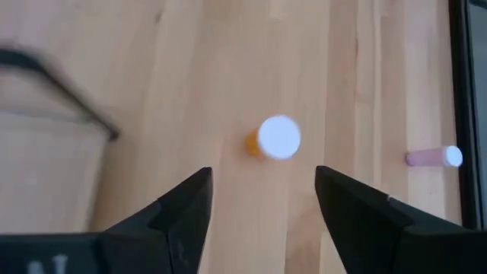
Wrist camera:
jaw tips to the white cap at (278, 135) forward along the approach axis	15 centimetres
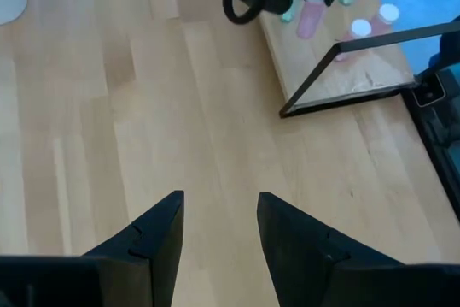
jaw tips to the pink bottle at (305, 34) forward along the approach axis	30 centimetres
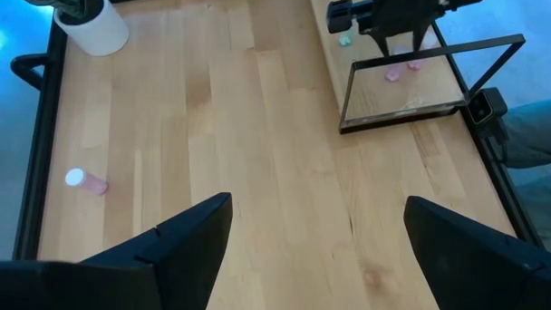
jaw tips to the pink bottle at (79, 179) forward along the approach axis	29 centimetres
